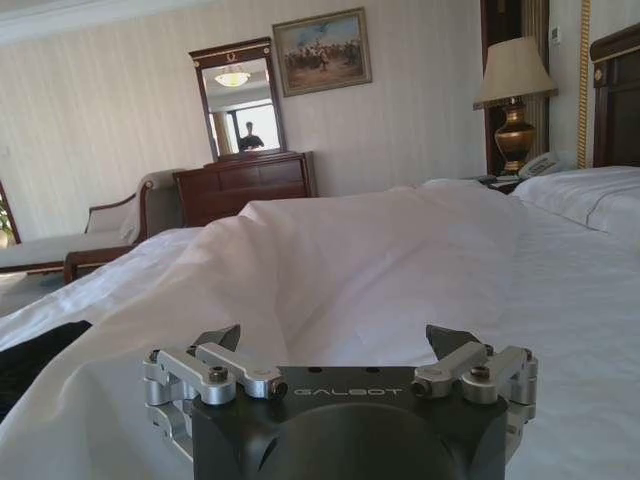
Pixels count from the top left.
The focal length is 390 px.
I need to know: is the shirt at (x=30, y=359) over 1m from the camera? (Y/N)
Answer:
N
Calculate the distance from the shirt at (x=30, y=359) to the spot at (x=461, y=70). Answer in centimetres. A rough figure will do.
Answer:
~356cm
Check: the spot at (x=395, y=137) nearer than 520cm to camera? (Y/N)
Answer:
Y
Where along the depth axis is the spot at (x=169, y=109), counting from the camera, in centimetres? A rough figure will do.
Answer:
It's roughly 366cm from the lens.
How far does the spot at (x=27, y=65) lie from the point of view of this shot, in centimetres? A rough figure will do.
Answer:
Roughly 369cm.
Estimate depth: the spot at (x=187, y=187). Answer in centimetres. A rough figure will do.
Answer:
The spot at (x=187, y=187) sits about 334cm away.
